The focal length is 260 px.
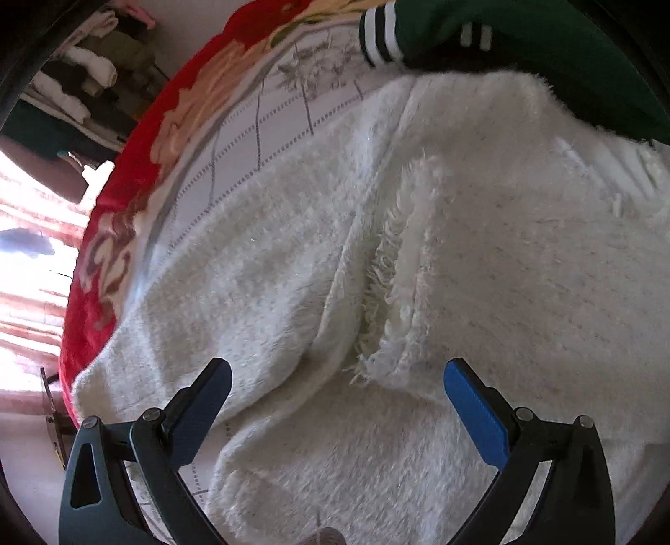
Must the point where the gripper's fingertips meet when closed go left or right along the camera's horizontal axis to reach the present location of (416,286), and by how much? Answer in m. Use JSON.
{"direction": "right", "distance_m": 0.045}

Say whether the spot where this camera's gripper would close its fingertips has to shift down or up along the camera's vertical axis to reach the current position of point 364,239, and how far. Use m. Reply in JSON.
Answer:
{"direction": "up", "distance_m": 0.063}

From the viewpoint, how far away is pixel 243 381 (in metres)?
0.156

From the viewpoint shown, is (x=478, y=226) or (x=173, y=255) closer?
(x=478, y=226)

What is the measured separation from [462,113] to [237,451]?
0.304 metres

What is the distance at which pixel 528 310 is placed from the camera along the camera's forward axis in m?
0.119

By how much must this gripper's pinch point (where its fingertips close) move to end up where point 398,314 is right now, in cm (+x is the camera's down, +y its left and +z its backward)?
(-1.9, -3.5, -1.0)

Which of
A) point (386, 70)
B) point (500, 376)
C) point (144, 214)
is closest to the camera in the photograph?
point (500, 376)

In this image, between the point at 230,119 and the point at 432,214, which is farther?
the point at 230,119

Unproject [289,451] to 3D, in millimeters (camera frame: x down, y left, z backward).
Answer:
(110, 31, -143)

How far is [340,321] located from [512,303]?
10.4 cm

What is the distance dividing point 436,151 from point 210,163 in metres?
0.228

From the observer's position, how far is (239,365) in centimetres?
16.1

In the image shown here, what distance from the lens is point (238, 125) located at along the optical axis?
23.8 centimetres

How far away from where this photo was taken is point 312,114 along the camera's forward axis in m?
0.204

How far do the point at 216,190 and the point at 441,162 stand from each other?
0.202m

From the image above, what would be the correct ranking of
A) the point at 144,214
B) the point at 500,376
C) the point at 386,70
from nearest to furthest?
1. the point at 500,376
2. the point at 386,70
3. the point at 144,214

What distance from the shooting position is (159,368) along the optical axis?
190 millimetres

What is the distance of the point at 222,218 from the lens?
20.4 cm

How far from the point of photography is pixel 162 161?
27.7 centimetres

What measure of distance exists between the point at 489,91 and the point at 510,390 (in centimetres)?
21.9

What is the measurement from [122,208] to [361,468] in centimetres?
45.6

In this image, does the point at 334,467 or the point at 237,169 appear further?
the point at 237,169

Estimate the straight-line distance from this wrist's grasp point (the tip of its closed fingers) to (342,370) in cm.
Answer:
2.4

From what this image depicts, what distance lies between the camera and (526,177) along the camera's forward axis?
13.1 centimetres

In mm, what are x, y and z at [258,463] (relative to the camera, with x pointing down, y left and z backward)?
(127, 56, -146)

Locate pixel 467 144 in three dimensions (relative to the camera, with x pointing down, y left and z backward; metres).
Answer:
(-0.104, -0.096, -0.149)
